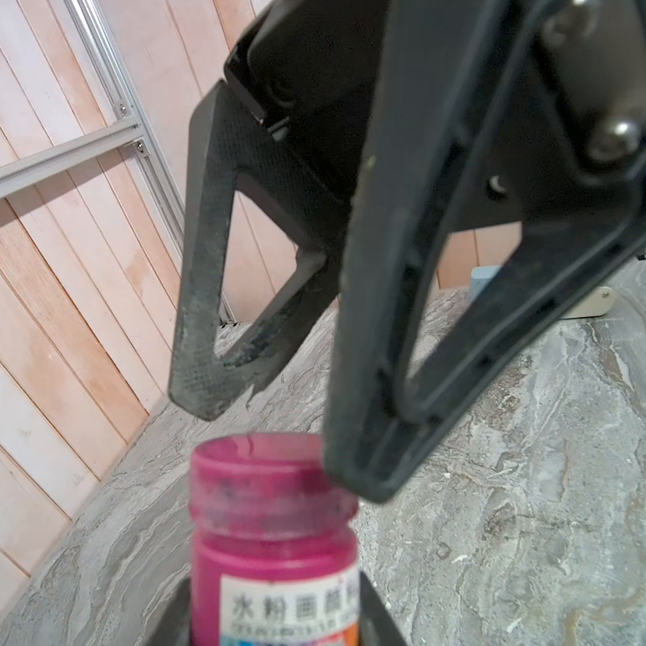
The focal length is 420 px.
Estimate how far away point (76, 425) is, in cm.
59.2
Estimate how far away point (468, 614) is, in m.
0.303
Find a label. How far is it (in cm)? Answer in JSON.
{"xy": [289, 623], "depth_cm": 6.6}
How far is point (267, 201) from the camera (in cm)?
12.4
